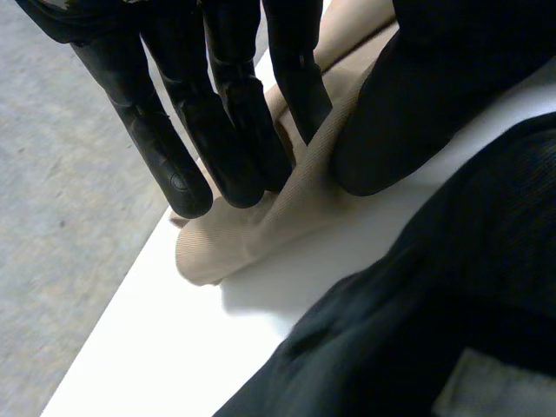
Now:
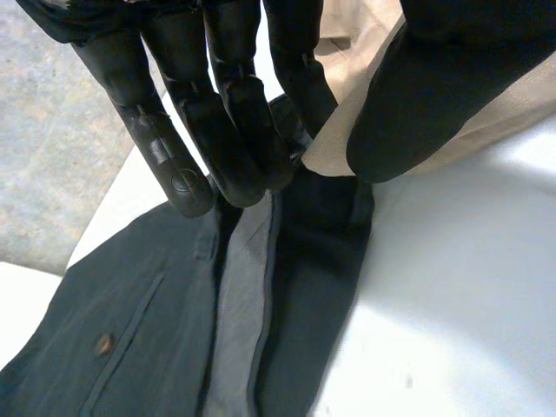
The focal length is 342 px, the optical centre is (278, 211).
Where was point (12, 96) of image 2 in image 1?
out of view
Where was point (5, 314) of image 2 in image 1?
out of view
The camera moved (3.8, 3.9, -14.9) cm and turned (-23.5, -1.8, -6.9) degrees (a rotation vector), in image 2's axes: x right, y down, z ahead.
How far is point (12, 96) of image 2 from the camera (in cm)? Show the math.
Match in image 1: out of view, so can't triangulate
Depth by eye ≈ 50.1 cm
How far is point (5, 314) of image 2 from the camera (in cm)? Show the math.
Match in image 1: out of view, so can't triangulate
Depth by eye ≈ 47.0 cm
